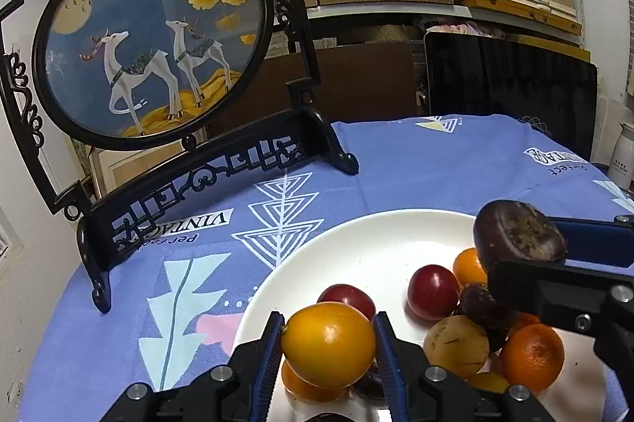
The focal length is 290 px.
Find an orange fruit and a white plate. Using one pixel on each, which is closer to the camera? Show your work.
Orange fruit: pixel (327, 341), depth: about 9.9 cm
White plate: pixel (373, 253), depth: about 24.0 cm
Depths: 9.9 < 24.0
Answer: orange fruit
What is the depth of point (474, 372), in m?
0.13
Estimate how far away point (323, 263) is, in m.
0.23
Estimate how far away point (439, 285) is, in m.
0.18
